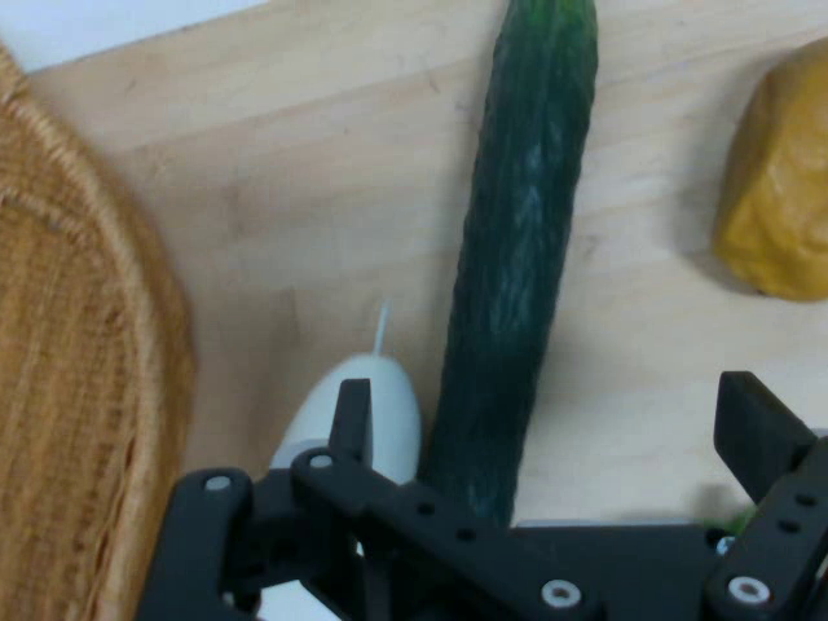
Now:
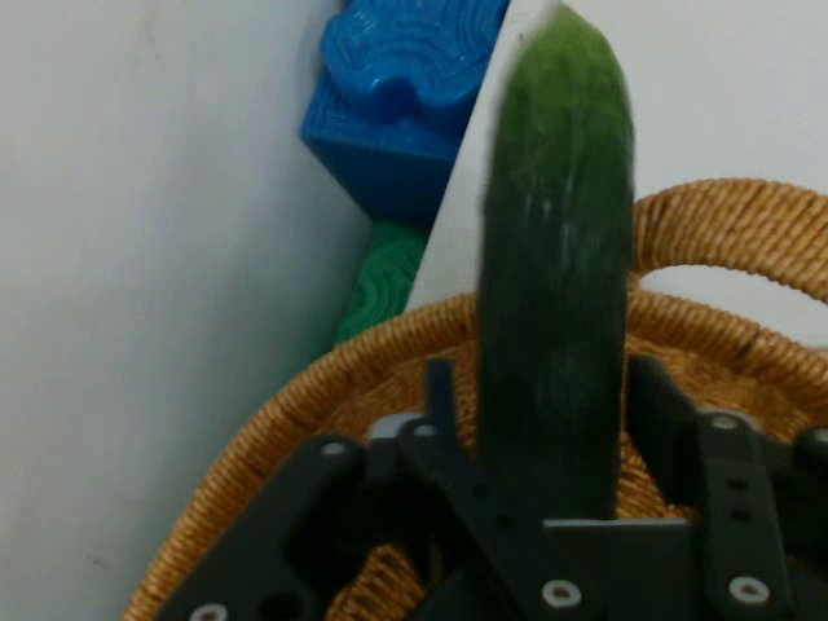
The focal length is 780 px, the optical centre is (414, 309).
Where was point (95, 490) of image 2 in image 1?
out of view
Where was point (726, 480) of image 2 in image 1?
on the gripper
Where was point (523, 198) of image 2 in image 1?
moved
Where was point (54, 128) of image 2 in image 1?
out of view
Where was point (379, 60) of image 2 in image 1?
out of view
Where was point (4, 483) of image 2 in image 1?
out of view
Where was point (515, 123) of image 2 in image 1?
moved
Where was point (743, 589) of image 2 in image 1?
on the gripper
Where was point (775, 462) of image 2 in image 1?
on the gripper
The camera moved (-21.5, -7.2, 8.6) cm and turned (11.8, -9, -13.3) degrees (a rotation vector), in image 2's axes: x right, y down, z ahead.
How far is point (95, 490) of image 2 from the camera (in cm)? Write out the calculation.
Match in image 1: out of view, so can't triangulate
Depth by eye ≈ 48.9 cm
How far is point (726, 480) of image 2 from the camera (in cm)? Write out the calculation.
Match in image 1: it moves with the camera, so can't triangulate
Depth by eye ≈ 12.0 cm
